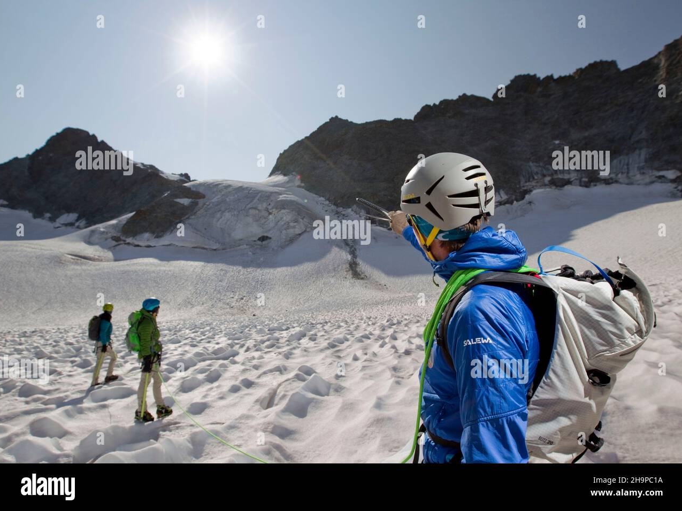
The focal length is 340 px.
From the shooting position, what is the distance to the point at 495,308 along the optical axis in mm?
1369

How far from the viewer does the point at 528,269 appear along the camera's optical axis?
1794 millimetres

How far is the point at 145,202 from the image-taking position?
61183mm

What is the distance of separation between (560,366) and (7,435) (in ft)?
19.9

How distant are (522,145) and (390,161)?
19.9 meters

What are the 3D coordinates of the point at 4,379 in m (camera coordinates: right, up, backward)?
(-6.31, -2.32, -6.40)

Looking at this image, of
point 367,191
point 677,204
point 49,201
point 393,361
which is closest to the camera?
point 393,361

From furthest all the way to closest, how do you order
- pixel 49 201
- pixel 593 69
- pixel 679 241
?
1. pixel 49 201
2. pixel 593 69
3. pixel 679 241

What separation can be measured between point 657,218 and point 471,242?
3653cm

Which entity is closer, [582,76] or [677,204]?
[677,204]

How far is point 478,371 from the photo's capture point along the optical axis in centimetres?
127

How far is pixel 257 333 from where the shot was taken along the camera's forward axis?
1030cm

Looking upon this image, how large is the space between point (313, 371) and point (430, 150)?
5119 cm

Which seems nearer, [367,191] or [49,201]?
[367,191]

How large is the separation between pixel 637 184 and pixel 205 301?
45.0 meters

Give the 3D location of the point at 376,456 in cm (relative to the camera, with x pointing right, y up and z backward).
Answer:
(37, -209, -355)

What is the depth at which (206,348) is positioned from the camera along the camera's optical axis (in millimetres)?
8424

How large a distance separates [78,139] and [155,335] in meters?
98.4

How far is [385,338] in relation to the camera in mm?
8490

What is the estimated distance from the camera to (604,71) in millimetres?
53191

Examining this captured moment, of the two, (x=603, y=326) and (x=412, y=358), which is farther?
(x=412, y=358)

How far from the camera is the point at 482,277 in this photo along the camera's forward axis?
149 centimetres

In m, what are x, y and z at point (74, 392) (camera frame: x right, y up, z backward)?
(-4.66, -2.40, -5.98)
